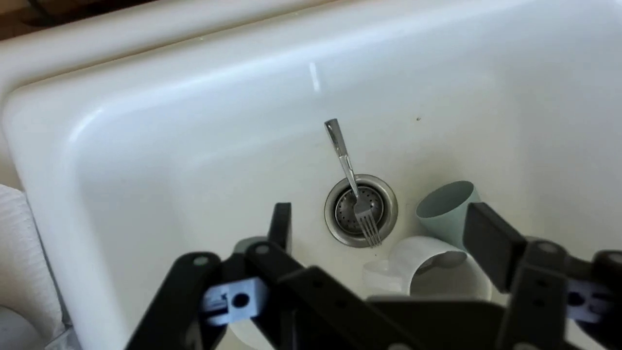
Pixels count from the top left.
(1) what is distance between the grey-green cup at (444,206) and the white mug at (398,262)
In m, please. No need to be exact. Number only.
Solution: 0.12
(2) From where this photo was taken, how far away is the white mug at (398,262)? In m, please. No need to be exact. Number only.
Solution: 0.45
(3) Would you say the fork at (342,150) lies more than 0.8 meters from where the camera is? Write 1 for yes and 0 for no.
Solution: 0
(4) Who's farther from the camera here, the spot at pixel (87,171) or the grey-green cup at (444,206)?
Solution: grey-green cup at (444,206)
